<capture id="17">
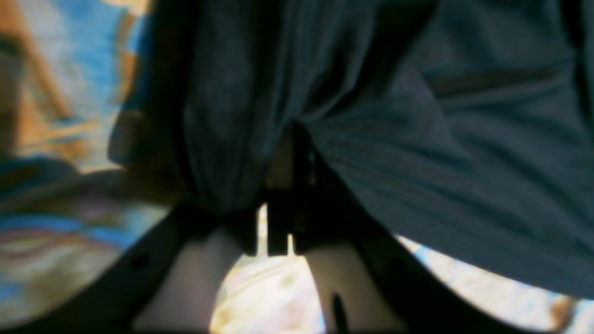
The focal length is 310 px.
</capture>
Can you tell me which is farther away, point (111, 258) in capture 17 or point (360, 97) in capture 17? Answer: point (360, 97) in capture 17
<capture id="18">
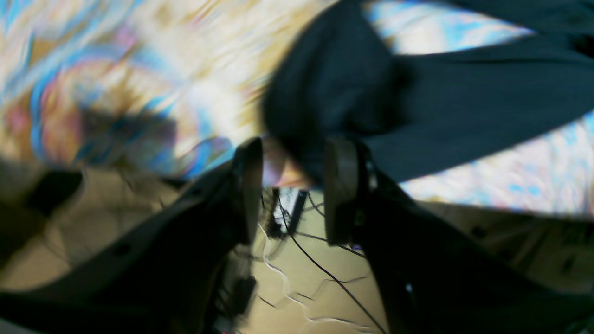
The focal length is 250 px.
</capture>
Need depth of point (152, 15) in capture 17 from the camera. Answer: 86 mm
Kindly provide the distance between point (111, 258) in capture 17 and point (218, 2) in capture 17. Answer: 87 mm
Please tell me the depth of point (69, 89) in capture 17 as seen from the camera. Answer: 79 mm
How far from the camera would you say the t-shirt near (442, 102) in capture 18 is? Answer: 191 mm
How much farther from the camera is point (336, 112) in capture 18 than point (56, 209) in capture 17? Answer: 75 mm
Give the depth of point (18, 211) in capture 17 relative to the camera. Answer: 80 mm
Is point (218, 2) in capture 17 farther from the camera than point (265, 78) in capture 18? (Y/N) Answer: N
